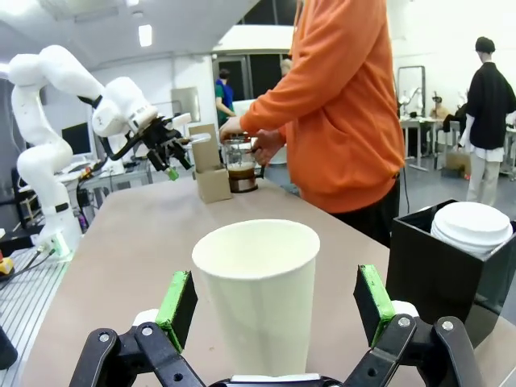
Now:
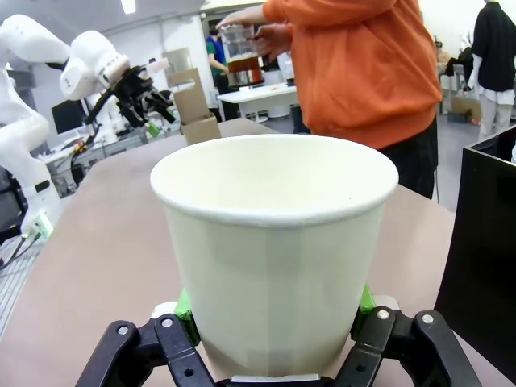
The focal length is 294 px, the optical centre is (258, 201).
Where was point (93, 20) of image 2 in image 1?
[109, 48]
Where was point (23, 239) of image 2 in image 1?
[38, 252]
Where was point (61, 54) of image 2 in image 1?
[93, 91]
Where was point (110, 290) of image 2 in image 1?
[141, 301]
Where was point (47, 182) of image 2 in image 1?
[66, 204]
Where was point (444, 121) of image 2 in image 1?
[438, 176]
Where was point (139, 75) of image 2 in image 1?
[166, 126]
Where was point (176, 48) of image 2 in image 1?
[185, 86]
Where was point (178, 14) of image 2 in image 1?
[191, 52]
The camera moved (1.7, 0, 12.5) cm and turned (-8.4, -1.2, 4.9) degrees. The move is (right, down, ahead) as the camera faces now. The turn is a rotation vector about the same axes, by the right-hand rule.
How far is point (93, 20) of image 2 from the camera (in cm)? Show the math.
Same point in image 1: (109, 48)
Lens distortion: too large to triangulate
Depth by eye ≈ 381.9 cm
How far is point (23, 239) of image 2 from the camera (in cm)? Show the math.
Same point in image 1: (38, 252)
Lens distortion: too large to triangulate
Depth by eye ≈ 69.4 cm
